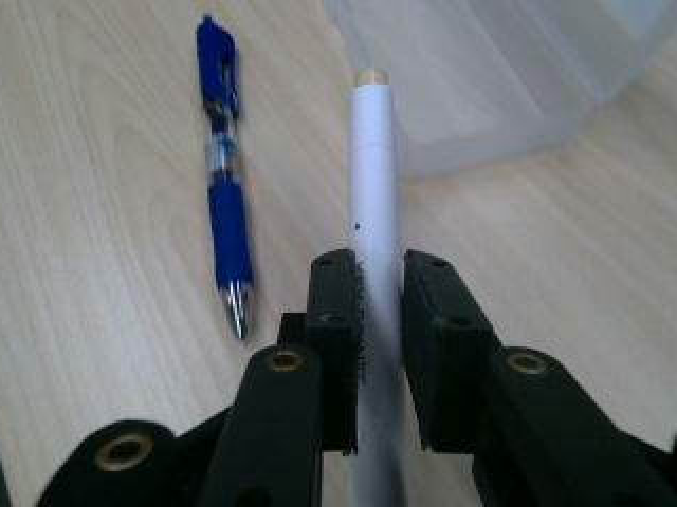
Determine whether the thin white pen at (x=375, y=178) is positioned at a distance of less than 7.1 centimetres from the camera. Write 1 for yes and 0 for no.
0

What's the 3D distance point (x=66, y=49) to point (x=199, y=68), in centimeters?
Between point (x=66, y=49) and point (x=199, y=68), the distance is 6.8 centimetres.

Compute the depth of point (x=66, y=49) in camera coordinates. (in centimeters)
Point (x=66, y=49) appears at a camera distance of 20.0 centimetres.

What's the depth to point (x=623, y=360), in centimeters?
The distance between the lens and point (x=623, y=360) is 14.2 centimetres.

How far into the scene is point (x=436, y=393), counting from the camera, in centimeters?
The depth at point (x=436, y=393) is 7.0 centimetres.

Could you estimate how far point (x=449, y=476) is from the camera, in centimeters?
Along the camera's viewing axis, point (x=449, y=476) is 11.9 centimetres out.

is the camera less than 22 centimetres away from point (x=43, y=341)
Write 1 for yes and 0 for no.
1

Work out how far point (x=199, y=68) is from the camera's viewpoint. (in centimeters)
Looking through the camera, point (x=199, y=68) is about 18.3 centimetres away.

